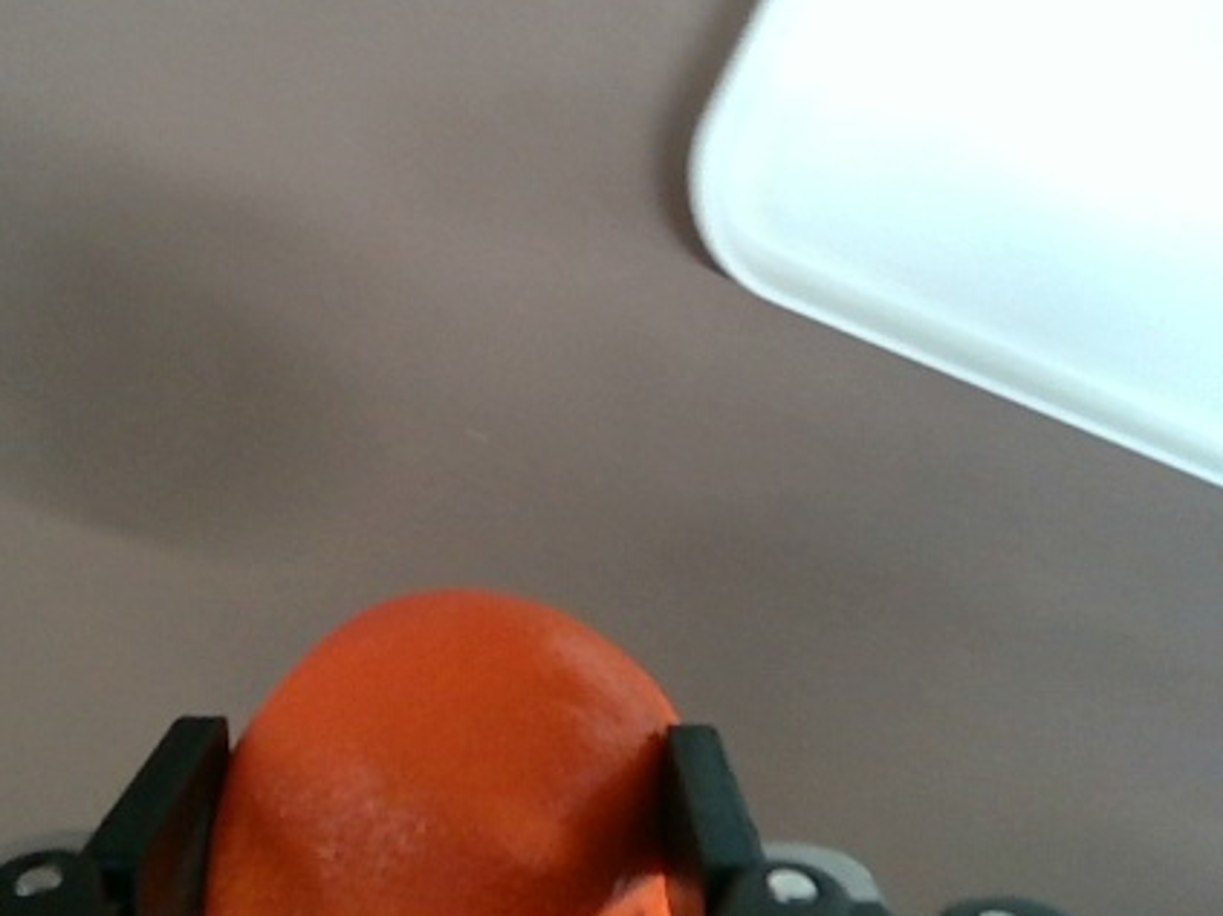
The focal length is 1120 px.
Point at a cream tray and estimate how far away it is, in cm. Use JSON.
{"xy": [1114, 119], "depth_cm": 26.5}
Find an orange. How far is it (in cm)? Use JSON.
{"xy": [435, 845], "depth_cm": 12.9}
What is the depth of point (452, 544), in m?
0.308
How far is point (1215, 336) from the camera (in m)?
0.291
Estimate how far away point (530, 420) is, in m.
0.293
